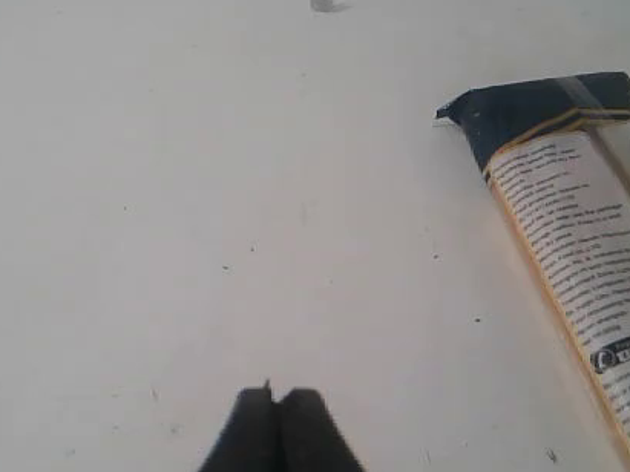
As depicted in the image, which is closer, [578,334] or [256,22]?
[578,334]

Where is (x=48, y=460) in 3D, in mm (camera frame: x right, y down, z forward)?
(-89, 75, 248)

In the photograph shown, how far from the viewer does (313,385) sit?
27.3 centimetres

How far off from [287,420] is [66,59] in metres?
0.386

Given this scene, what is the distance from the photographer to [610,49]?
0.456 metres

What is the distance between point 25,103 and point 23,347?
173 mm

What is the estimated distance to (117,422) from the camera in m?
0.259

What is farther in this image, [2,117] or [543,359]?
[2,117]

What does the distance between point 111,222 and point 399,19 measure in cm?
24.5

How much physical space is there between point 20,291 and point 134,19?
23.7cm

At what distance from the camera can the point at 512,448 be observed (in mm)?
257

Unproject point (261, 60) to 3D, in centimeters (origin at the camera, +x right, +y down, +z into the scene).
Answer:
(-3.2, -10.3, 44.3)

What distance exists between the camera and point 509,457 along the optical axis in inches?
10.02

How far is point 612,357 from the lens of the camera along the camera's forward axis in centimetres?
26.2

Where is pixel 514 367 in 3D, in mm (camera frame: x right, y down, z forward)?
(73, 48, 282)

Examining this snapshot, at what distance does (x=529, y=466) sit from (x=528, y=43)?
0.288m

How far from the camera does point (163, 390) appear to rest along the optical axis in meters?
0.269

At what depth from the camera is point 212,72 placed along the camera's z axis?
431 mm

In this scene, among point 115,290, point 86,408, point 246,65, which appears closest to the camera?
point 86,408

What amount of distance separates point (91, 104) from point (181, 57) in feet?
0.220

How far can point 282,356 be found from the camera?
28.2 centimetres

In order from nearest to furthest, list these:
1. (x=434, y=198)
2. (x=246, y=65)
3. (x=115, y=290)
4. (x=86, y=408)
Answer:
(x=86, y=408) → (x=115, y=290) → (x=434, y=198) → (x=246, y=65)
